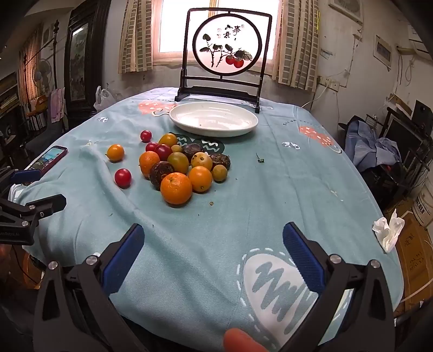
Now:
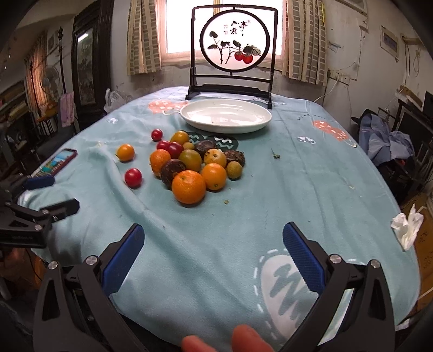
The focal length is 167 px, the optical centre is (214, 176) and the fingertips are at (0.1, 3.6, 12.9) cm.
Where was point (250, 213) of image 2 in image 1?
[234, 215]
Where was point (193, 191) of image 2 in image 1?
[180, 193]
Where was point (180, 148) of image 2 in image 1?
[168, 150]
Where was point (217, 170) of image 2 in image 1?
[203, 173]
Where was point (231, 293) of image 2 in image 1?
[216, 287]
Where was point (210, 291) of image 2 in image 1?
[197, 286]
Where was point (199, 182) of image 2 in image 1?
[186, 184]
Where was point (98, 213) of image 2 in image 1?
[90, 212]
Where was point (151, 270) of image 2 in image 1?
[141, 266]
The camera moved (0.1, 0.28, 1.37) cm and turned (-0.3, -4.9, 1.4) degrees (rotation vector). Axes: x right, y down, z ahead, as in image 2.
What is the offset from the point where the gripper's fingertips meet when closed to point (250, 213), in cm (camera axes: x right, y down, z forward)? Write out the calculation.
Same point in image 1: (234, 215)
Lens distortion: small
Corrected for the turn = (234, 215) rotated by (0.3, 4.9, -1.4) degrees = (250, 214)
Parallax in y = 214 − 213 = 1 px, too small to triangulate
Depth ≈ 21.1 cm
Right of the camera ≈ 4.7 cm
Down from the camera ≈ 4.8 cm
From the fingertips = (right, down, depth) − fingertips = (4.7, 4.8, 21.1) − (0.1, 3.6, 12.9) = (4.6, 1.2, 8.2) cm
Is that point where the fingertips would close? no
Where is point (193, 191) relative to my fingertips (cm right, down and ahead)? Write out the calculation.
Same point in image 1: (180, 193)
Lens distortion: small
Corrected for the turn = (180, 193) rotated by (0.3, 4.9, -1.4) degrees = (195, 193)
Parallax in x = 195 − 193 = 2 px, too small to triangulate
Depth ≈ 20.9 cm
Right of the camera = (x − centre x) × depth ÷ focal length = (193 − 214) × 20.9 ÷ 167 = -2.6 cm
Down from the camera = (y − centre y) × depth ÷ focal length = (191 − 176) × 20.9 ÷ 167 = 1.9 cm
From the fingertips = (right, down, depth) − fingertips = (-2.6, 1.9, 20.9) − (0.1, 3.6, 12.9) = (-2.7, -1.7, 8.0) cm
Is that point where the fingertips would close? no
